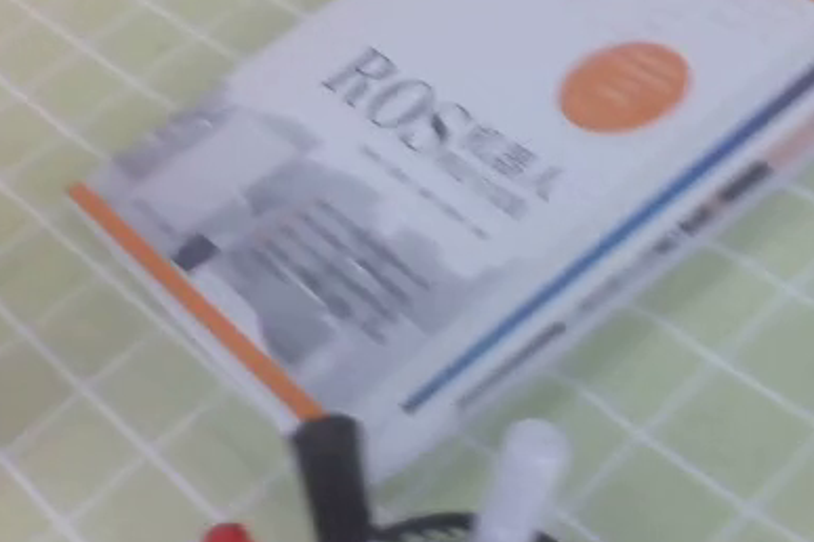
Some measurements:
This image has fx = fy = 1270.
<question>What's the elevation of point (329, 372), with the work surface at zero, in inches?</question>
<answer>Approx. 1.4 inches.</answer>
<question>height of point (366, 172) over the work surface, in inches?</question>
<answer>Approx. 1.5 inches.</answer>
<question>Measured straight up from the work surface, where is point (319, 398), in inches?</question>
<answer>Approx. 1.4 inches.</answer>
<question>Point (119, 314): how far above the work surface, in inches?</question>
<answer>Approx. 0.0 inches.</answer>
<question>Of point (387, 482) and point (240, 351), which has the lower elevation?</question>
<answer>Point (387, 482).</answer>
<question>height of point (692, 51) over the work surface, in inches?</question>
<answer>Approx. 1.5 inches.</answer>
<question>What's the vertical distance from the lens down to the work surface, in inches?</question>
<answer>Approx. 14.6 inches.</answer>
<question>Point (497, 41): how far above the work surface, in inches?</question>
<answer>Approx. 1.5 inches.</answer>
